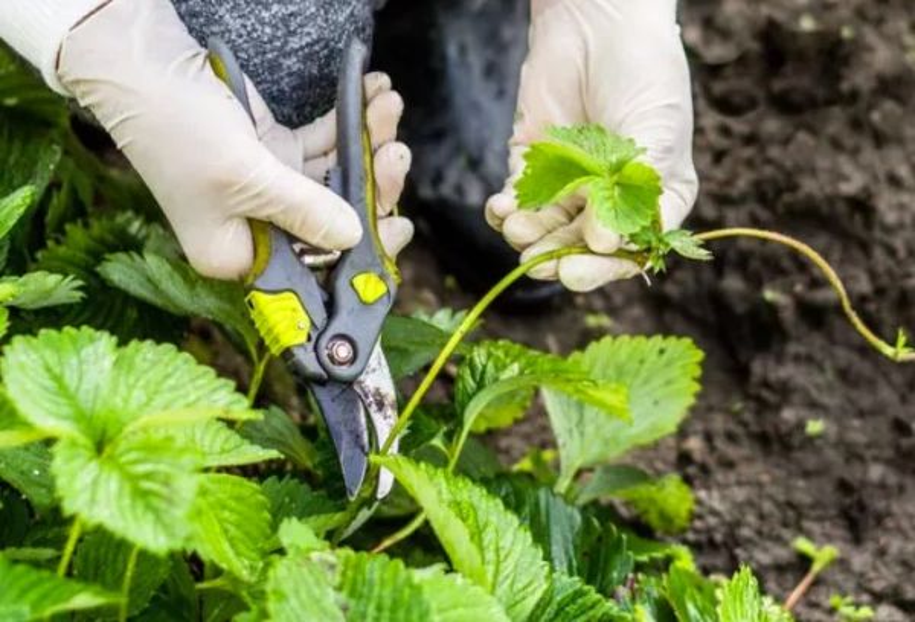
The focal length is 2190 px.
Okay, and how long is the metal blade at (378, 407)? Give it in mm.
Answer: 69mm
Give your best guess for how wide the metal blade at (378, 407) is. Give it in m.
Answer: 0.014m
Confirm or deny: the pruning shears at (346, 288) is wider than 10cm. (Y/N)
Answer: N
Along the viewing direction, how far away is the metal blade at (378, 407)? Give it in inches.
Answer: 39.3in
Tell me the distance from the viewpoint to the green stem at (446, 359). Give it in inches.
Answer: 37.7in
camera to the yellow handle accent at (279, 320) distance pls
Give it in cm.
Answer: 98.2cm
